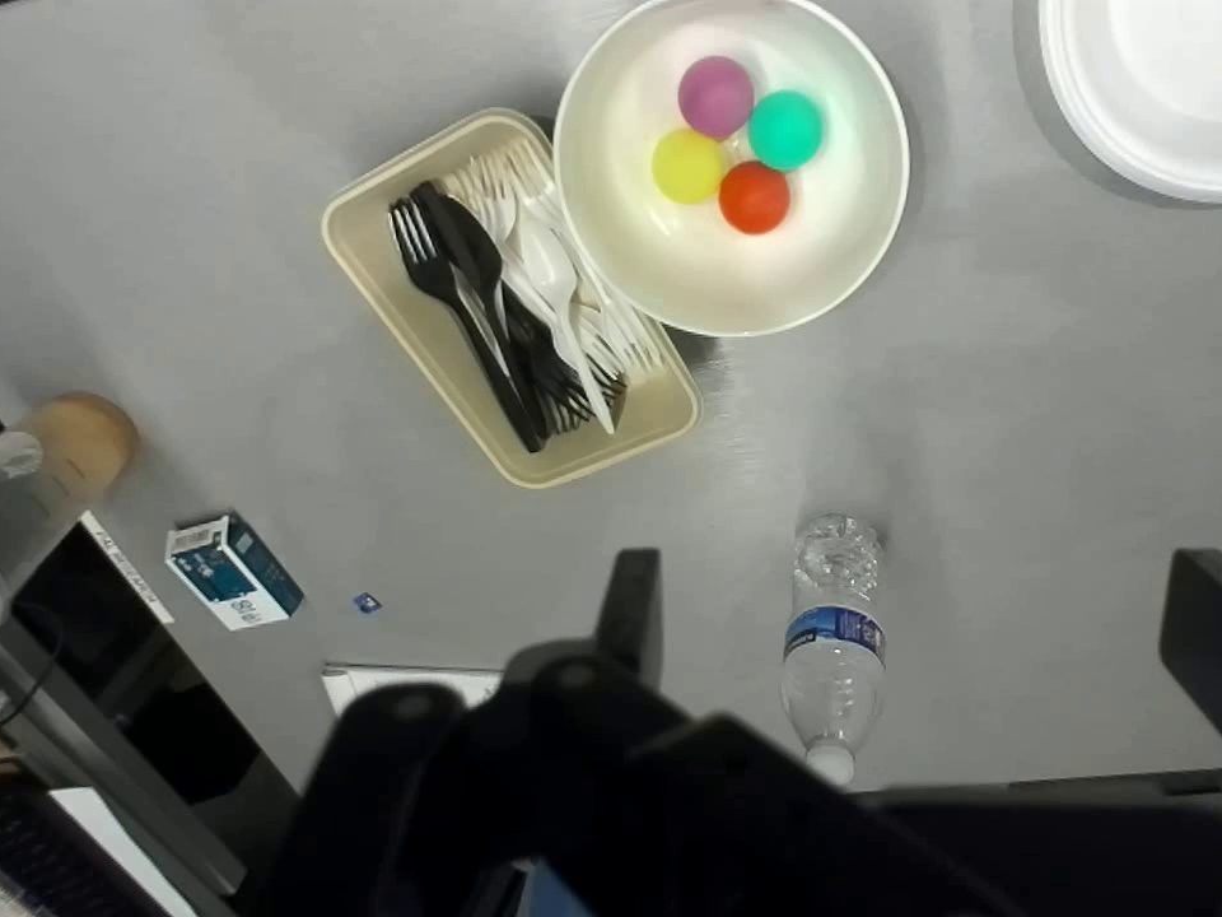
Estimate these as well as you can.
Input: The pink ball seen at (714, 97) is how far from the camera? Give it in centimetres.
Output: 47.1 cm
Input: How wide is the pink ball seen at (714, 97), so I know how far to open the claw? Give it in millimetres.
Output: 39 mm
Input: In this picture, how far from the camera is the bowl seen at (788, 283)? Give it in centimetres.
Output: 52.0 cm
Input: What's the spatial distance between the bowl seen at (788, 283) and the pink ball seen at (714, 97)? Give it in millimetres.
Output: 106 mm
